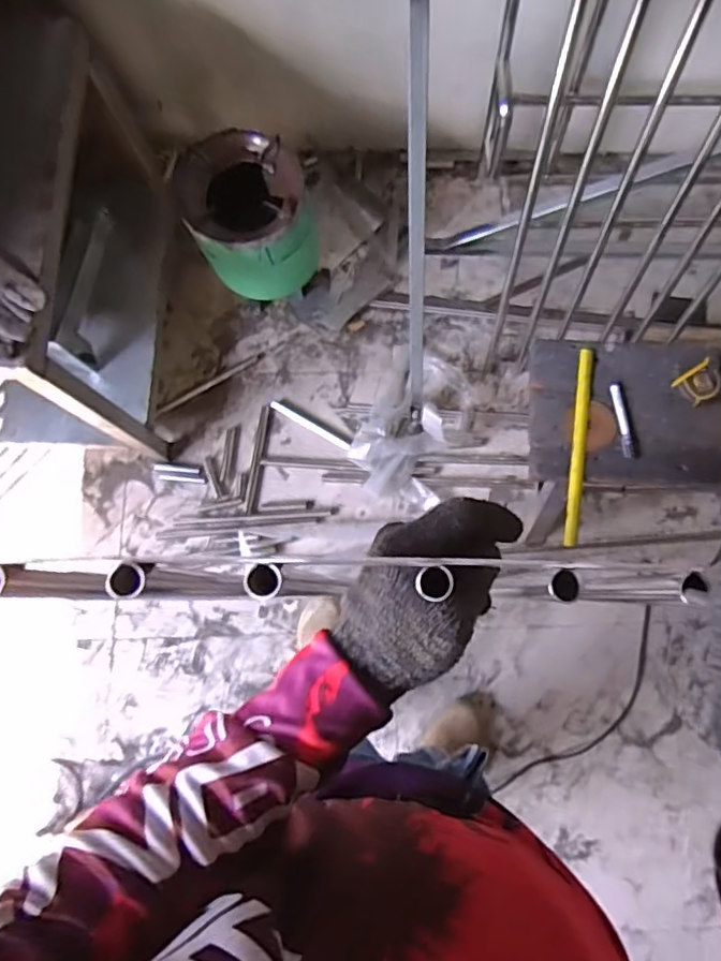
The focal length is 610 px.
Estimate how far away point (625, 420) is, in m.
1.020
